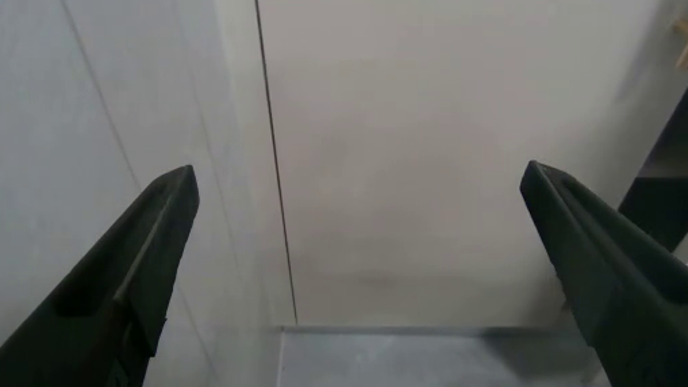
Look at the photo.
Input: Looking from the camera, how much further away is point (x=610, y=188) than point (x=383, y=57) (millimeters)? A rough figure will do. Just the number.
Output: 111
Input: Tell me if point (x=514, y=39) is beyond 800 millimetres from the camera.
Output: No.
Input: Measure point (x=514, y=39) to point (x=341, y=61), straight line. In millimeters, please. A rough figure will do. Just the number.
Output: 162
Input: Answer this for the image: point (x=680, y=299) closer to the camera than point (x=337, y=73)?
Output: Yes.
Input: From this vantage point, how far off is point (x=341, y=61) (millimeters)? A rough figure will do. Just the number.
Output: 431
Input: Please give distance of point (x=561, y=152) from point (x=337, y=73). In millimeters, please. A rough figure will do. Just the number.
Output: 268
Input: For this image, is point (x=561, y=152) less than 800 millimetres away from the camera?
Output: Yes.
